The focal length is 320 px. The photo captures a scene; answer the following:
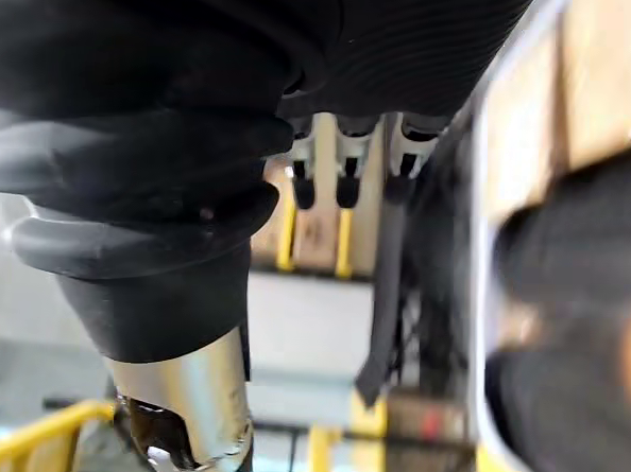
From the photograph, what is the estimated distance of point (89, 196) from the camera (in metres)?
0.052

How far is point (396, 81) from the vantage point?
0.085 meters

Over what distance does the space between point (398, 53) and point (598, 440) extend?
34.9cm

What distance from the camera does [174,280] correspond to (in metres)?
0.065

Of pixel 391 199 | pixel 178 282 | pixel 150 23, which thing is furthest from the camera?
pixel 391 199

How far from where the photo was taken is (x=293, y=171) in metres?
0.172

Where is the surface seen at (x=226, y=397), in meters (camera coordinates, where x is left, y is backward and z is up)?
(0.024, -0.085, -0.044)

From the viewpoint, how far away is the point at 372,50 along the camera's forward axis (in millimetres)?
73

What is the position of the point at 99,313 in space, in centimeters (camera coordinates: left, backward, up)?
(4.4, -6.5, -1.6)

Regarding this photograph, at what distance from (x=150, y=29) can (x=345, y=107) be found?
0.060 m

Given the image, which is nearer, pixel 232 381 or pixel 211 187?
pixel 211 187

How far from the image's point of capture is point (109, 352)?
2.76 inches

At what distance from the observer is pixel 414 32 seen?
0.226 feet

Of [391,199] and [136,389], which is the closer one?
[136,389]

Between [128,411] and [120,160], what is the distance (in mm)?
68

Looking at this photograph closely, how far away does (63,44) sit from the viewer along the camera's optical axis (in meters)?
0.041

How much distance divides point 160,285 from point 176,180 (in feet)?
0.076

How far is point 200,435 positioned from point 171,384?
0.020m

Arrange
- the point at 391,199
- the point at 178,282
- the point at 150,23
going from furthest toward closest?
the point at 391,199 → the point at 178,282 → the point at 150,23

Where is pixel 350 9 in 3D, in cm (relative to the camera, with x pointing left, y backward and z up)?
(-0.7, -6.3, 4.3)

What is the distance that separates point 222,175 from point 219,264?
2.0cm

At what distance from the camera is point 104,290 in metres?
0.063
